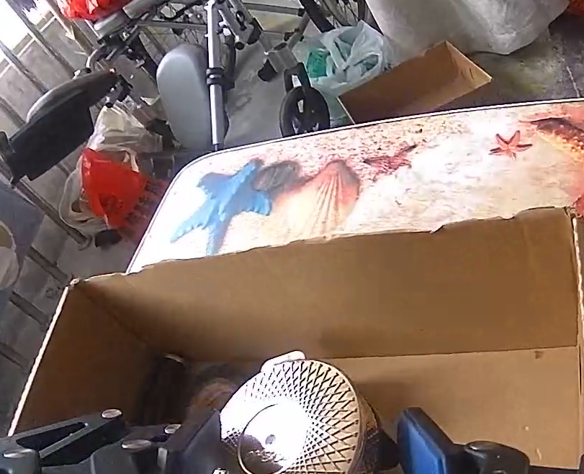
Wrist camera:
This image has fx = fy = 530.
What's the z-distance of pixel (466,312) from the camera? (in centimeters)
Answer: 26.7
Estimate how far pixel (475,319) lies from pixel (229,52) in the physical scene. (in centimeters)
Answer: 94.5
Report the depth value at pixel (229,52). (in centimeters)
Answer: 108.0
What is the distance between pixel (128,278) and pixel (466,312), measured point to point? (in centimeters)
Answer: 20.5
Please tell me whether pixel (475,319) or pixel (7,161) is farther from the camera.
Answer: pixel (7,161)
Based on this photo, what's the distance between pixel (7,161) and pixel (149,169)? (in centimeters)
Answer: 45.5
